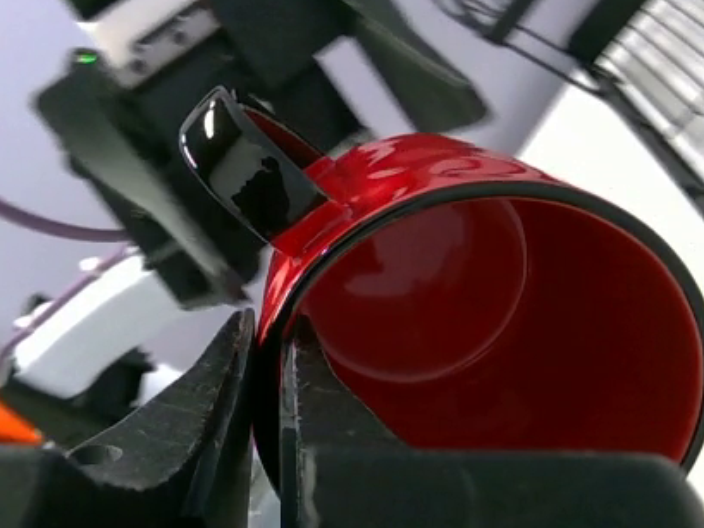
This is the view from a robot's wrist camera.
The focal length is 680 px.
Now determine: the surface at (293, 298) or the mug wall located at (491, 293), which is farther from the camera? The mug wall located at (491, 293)
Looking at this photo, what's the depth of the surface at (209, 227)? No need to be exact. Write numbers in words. Twenty-six centimetres
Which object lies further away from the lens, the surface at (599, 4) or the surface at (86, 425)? The surface at (599, 4)
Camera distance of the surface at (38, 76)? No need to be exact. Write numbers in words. Sixty-eight centimetres
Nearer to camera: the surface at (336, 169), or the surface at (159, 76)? The surface at (336, 169)
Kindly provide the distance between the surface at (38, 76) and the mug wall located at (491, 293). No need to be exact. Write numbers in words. Sixty-three centimetres
